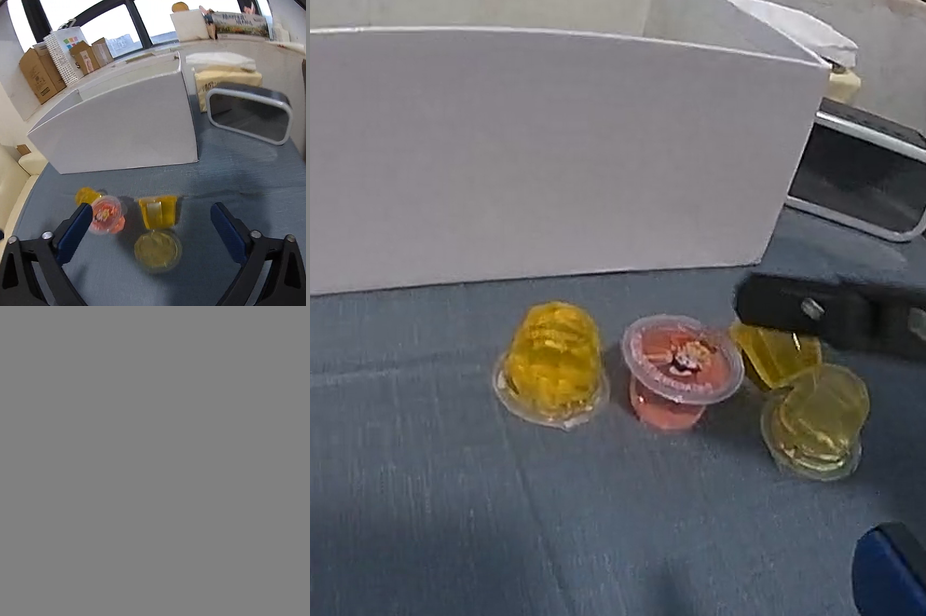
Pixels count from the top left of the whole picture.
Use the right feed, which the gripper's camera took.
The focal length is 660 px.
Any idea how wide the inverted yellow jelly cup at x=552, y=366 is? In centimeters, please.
Best guess: 4.1cm.

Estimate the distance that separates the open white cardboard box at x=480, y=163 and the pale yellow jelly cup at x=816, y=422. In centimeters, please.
Around 17.0cm.

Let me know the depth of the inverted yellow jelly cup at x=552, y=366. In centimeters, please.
That's 24.3cm.

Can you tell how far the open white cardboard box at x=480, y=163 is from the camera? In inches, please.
Its depth is about 10.2in.

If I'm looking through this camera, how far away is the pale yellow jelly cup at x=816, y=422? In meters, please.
0.251m or so.

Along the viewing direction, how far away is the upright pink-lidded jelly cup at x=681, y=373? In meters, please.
Around 0.239m.

